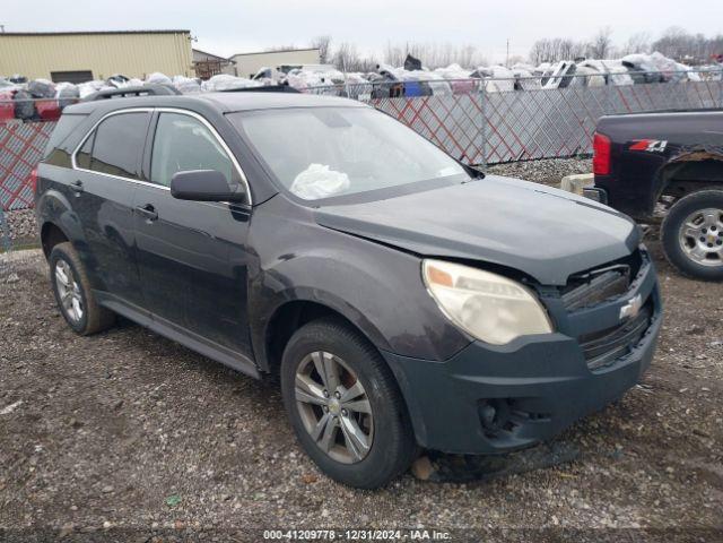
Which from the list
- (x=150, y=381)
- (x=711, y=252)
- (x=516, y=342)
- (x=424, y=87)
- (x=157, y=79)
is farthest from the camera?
(x=157, y=79)

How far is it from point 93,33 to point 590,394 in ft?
135

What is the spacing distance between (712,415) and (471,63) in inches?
2717

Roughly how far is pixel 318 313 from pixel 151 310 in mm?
1423

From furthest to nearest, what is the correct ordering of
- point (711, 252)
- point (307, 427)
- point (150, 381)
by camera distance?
point (711, 252)
point (150, 381)
point (307, 427)

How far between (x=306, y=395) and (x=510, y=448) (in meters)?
0.94

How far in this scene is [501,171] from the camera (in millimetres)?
12117

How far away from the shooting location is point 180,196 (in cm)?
292

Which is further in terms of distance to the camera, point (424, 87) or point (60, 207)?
point (424, 87)

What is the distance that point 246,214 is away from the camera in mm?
2949

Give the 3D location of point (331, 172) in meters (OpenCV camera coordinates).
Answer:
(-0.16, -0.52, 3.16)

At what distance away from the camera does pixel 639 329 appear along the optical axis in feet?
9.12

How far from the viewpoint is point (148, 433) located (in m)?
3.27

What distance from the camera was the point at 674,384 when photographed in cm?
346

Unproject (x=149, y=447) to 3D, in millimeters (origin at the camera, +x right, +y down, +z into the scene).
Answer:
(-1105, 917, 3152)

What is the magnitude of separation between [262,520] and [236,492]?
24 centimetres

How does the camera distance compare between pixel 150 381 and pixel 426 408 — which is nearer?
pixel 426 408

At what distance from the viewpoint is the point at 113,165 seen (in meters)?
3.92

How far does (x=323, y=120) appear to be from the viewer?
140 inches

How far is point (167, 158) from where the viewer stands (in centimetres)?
354

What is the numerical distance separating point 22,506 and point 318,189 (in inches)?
78.5

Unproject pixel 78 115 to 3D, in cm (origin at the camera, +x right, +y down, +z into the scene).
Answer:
(-209, -115, 446)

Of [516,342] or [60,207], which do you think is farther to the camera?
[60,207]
